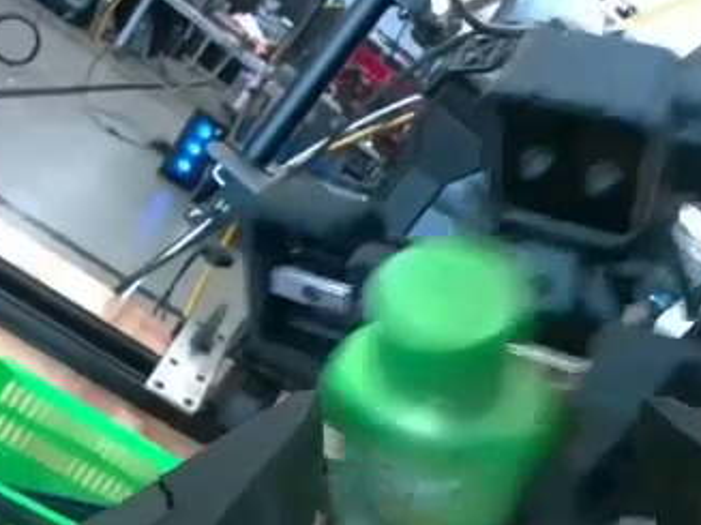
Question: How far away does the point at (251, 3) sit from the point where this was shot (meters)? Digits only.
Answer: 4.252

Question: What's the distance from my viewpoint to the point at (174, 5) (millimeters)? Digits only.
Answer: 4379

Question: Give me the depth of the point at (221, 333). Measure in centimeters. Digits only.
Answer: 72.5

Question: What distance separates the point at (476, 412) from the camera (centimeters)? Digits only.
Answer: 11.4

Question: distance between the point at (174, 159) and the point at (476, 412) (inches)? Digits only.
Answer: 157.5

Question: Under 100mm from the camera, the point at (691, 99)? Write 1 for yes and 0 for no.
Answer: 0

